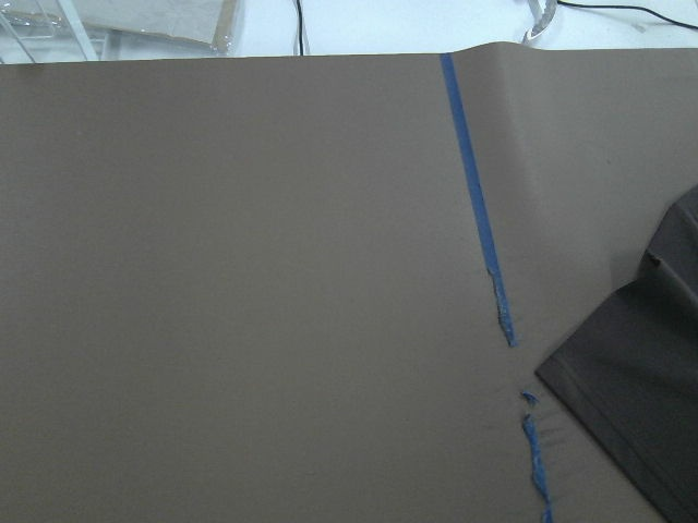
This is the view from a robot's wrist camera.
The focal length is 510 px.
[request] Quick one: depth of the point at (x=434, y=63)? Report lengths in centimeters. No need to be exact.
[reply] Roughly 43cm.
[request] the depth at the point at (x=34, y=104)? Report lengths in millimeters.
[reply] 380mm.
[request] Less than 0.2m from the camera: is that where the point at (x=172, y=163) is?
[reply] No
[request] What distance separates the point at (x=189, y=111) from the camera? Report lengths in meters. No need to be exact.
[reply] Close to 0.39m.
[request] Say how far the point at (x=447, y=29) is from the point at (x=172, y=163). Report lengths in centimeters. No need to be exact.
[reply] Looks like 38cm.
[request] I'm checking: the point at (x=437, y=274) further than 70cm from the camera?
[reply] No
